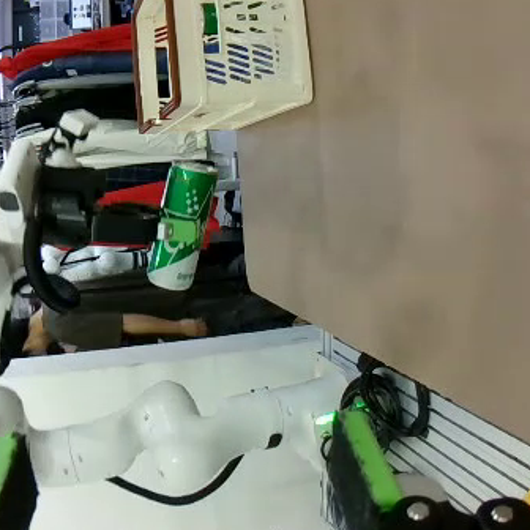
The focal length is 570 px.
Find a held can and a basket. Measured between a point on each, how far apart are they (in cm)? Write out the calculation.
Held can: at (183, 224), depth ≈ 58.2 cm
Basket: at (232, 37), depth ≈ 75.2 cm
Difference across the image ≈ 28.2 cm
Depth difference = 75.2 - 58.2 = 17.0 cm
Straight-line distance = √(difference across the image² + depth difference²) = √(28.2² + 17.0²) = 32.9 cm
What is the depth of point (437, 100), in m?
0.515
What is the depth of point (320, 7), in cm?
72.1
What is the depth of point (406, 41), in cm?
54.7
